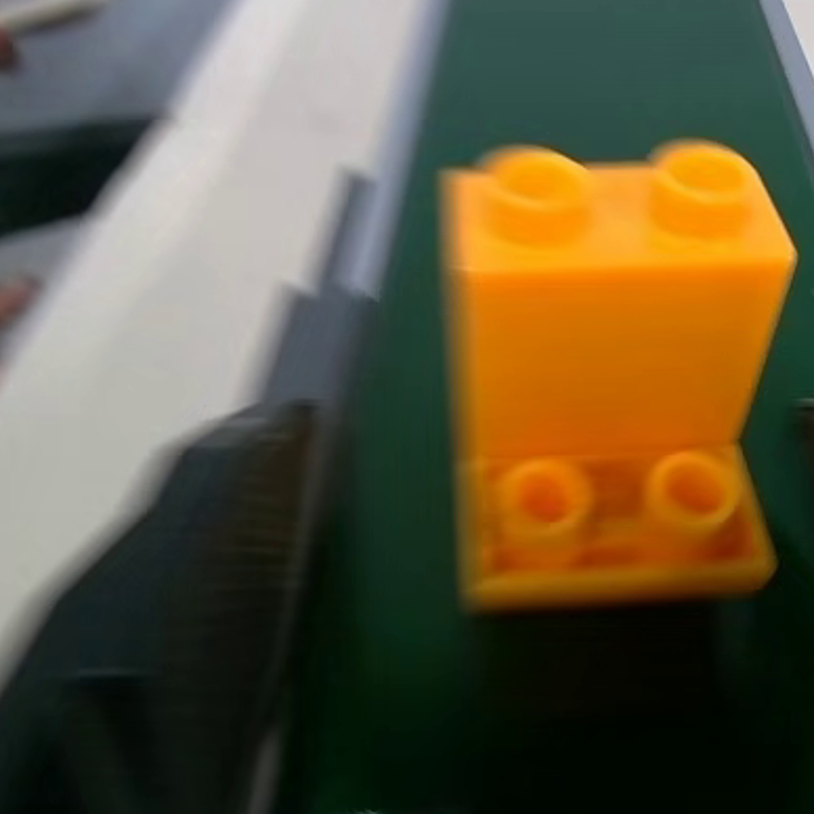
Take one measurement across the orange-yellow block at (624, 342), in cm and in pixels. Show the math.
Real size ≈ 4.7 cm
Opposite edges: (616, 162), (636, 600)
Apparent size = √((636 − 616)² + (600 − 162)²) = 438 px
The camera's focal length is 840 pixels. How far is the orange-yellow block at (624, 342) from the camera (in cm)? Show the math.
Depth = focal length × real size / apparent size = 840 × 4.7 / 438 = 9.0 cm
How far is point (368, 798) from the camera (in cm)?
8.2
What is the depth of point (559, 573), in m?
0.088
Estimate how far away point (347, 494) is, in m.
0.103
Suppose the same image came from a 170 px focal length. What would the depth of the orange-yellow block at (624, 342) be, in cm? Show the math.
Depth = focal length × real size / apparent size = 170 × 4.7 / 438 = 1.8 cm
